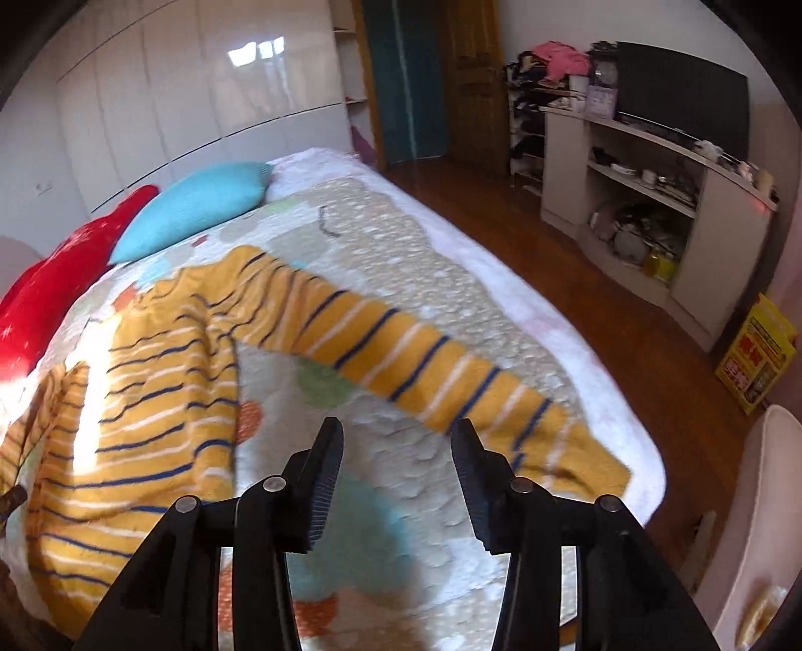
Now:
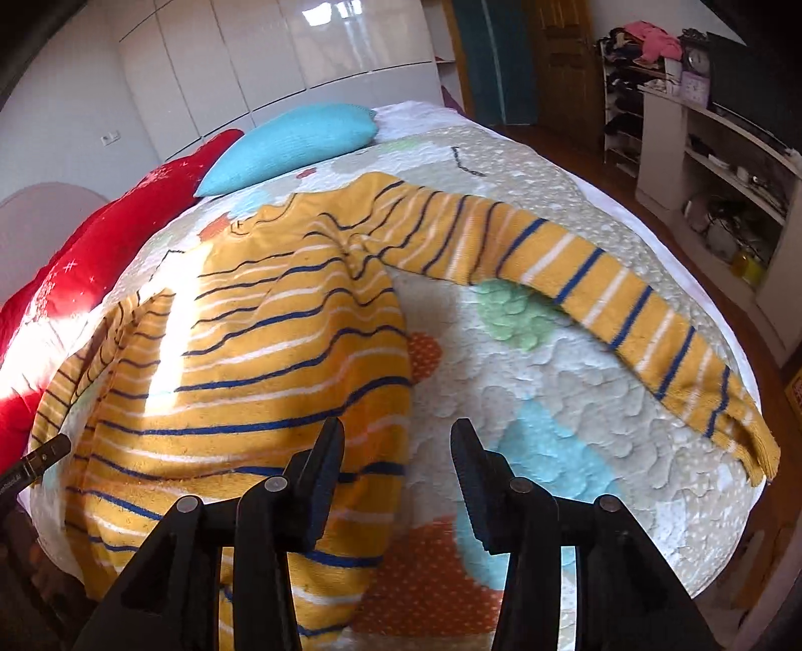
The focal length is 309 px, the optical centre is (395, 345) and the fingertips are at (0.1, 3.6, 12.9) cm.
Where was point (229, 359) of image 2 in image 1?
[128, 426]
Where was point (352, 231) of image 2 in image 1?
[216, 309]
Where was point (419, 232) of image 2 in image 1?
[262, 308]
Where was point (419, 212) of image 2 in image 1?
[263, 288]
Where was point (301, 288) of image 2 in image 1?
[171, 367]
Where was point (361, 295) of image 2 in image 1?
[212, 370]
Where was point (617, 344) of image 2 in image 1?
[394, 399]
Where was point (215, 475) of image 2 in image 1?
[121, 514]
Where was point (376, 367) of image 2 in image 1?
[207, 432]
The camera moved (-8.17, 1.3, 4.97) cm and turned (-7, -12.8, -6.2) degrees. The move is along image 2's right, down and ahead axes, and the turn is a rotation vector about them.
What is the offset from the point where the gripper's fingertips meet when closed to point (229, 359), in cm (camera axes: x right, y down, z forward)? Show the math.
Match in image 1: (128, 426)
Lens distortion: too large to triangulate
Depth by eye ≈ 21.5 cm
Right of the camera ≈ -13.0 cm
Down from the camera ≈ 1.1 cm
Offset = (right, down, depth) - fingertips = (-13.0, 1.1, 21.5) - (0.1, 3.6, 12.9) = (-13.1, -2.5, 8.6) cm
Is that point where the fingertips would close? no
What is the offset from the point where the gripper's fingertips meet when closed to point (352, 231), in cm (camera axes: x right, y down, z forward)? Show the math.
Match in image 1: (216, 309)
Lens distortion: too large to triangulate
Depth by eye ≈ 28.2 cm
Right of the camera ≈ -4.2 cm
Down from the camera ≈ -11.0 cm
Offset = (right, down, depth) - fingertips = (-4.2, -11.0, 28.2) - (0.1, 3.6, 12.9) = (-4.3, -14.6, 15.3) cm
Is that point where the fingertips would close? no
